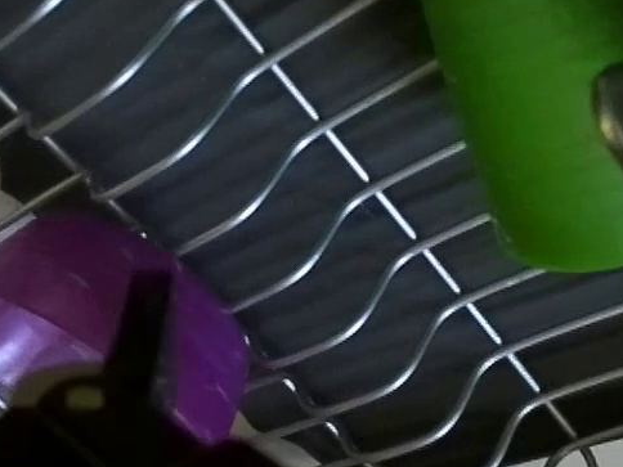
From this vantage point, how far off is the translucent purple plastic cup @ (66, 288)? 30.0 cm.
What's the z-distance of the spot at pixel (258, 155) from the camera? 34.0 cm.
So which is further, the spot at pixel (178, 119) or the opaque green plastic cup @ (547, 85)? The spot at pixel (178, 119).
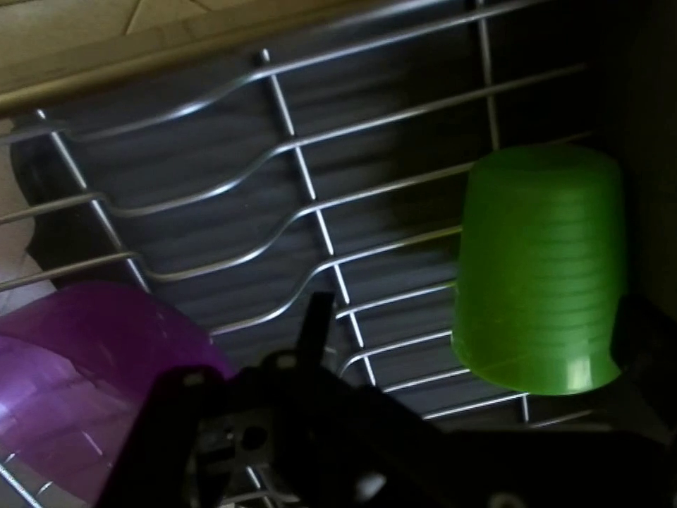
From this vantage point, how far off is the spot at pixel (101, 406)? 26.4 cm.
What's the z-distance of the spot at pixel (247, 68) from the camera? 20.9 cm.
So which is further, the spot at pixel (15, 28) or the spot at pixel (66, 305)? The spot at pixel (15, 28).
